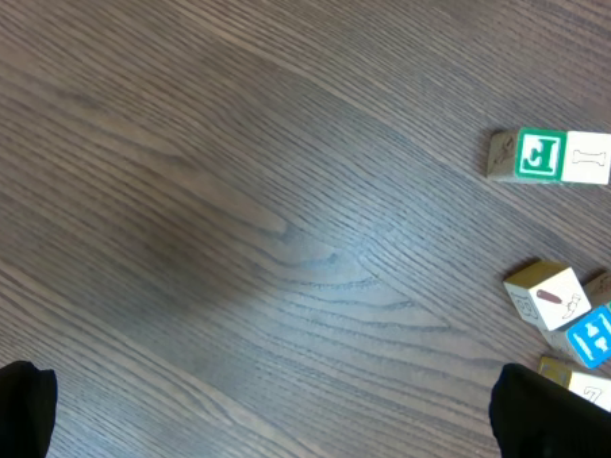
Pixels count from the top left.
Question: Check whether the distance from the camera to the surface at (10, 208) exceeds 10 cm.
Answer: yes

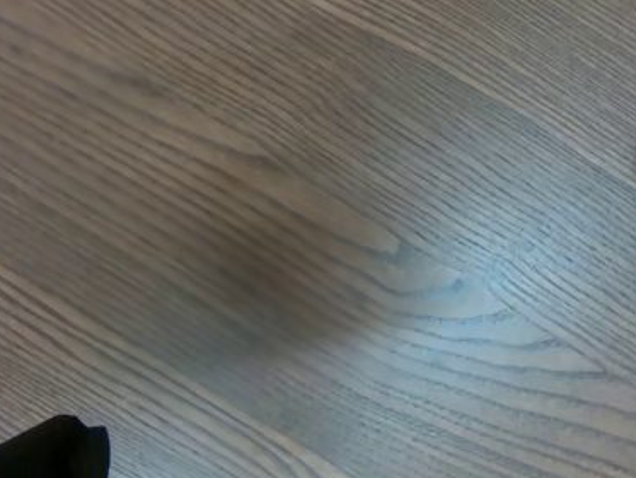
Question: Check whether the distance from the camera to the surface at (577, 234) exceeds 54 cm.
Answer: no

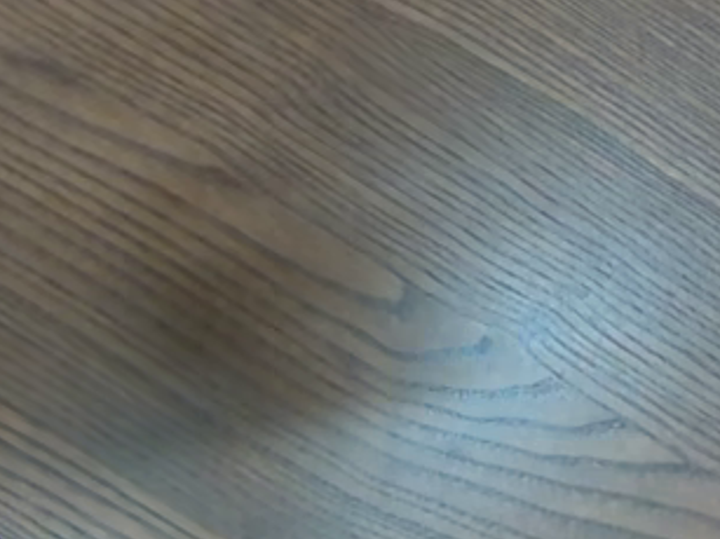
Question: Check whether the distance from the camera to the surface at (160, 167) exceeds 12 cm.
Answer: yes

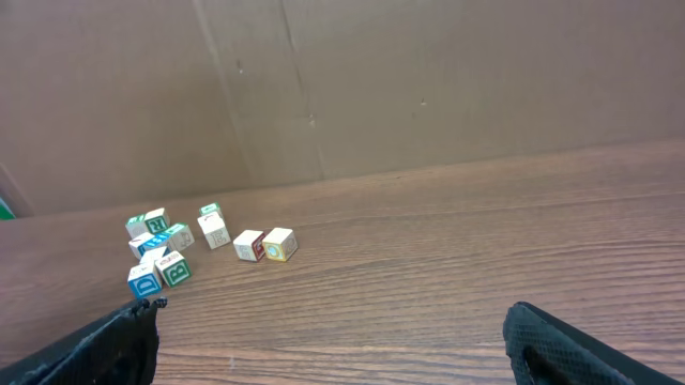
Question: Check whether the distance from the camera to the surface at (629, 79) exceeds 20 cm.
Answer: yes

